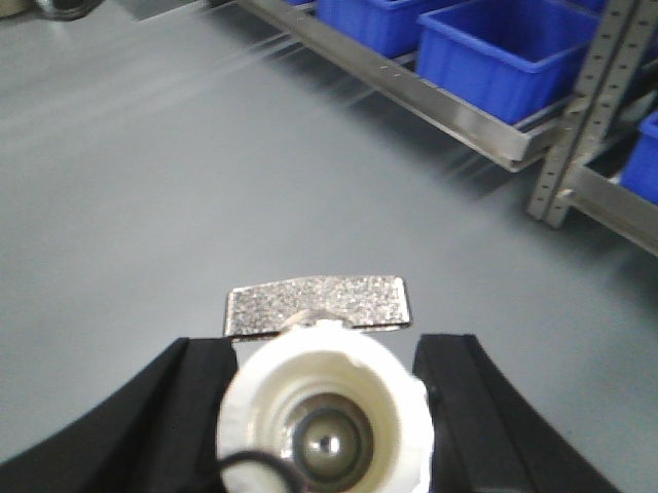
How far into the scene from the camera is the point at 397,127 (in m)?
1.840

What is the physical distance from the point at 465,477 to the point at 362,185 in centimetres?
157.7

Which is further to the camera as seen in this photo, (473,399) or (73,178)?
(73,178)

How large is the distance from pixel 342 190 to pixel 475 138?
1.480 feet

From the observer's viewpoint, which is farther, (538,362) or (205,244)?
(205,244)

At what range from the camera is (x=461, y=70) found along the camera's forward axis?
1.325 m

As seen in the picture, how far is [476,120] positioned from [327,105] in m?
0.758

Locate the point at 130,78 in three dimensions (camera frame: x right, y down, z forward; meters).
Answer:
(-0.805, -0.628, 2.196)

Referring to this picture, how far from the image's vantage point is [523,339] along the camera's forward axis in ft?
4.023

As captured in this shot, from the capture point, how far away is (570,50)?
47.67 inches

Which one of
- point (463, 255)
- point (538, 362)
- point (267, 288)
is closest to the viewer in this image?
point (267, 288)

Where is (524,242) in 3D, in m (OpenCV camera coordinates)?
(0.585, 0.053, 1.435)

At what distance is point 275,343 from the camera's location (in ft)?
0.361

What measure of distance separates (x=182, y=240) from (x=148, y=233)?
116 mm

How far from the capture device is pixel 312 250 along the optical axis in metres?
1.459

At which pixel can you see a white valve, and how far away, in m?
(321, 406), 0.109 m

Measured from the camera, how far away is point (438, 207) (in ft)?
5.082

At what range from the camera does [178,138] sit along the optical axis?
187.6cm

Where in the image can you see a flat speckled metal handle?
(319,305)
